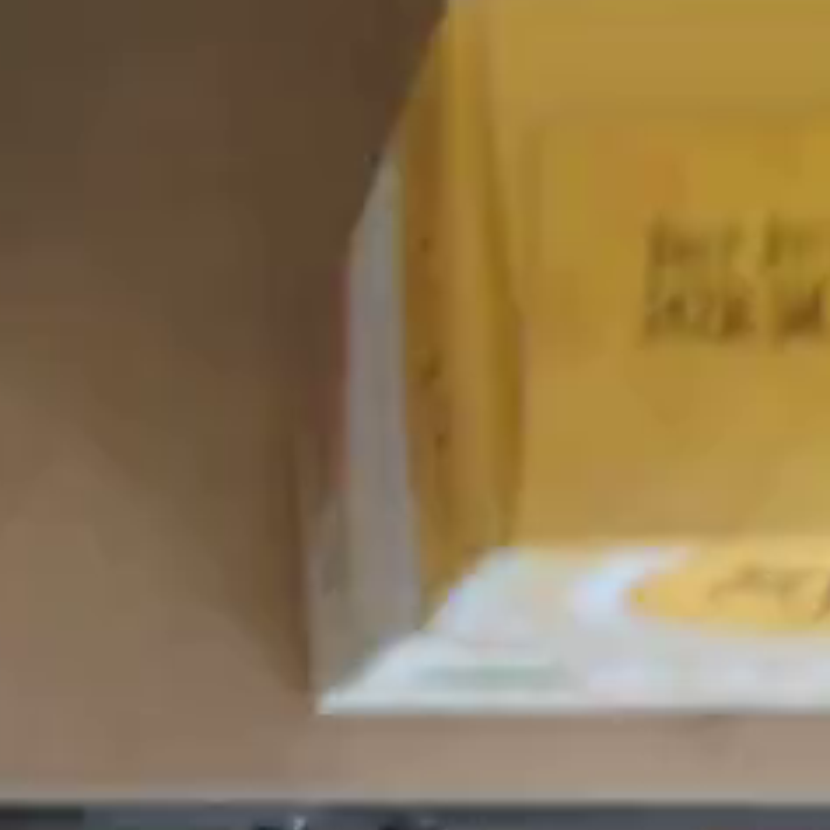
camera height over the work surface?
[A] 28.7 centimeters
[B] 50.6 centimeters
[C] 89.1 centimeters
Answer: [A]
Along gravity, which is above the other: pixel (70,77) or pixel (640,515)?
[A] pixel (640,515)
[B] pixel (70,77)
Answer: [A]
